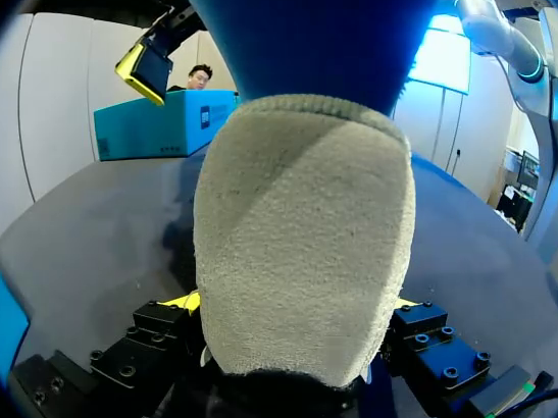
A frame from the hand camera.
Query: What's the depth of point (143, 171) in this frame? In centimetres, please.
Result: 34.7
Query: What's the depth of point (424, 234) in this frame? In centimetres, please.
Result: 20.8
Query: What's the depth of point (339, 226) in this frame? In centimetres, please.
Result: 4.8
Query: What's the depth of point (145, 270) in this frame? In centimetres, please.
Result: 15.1
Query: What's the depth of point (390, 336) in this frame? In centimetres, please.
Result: 6.3
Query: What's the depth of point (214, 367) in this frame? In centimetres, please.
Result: 6.3
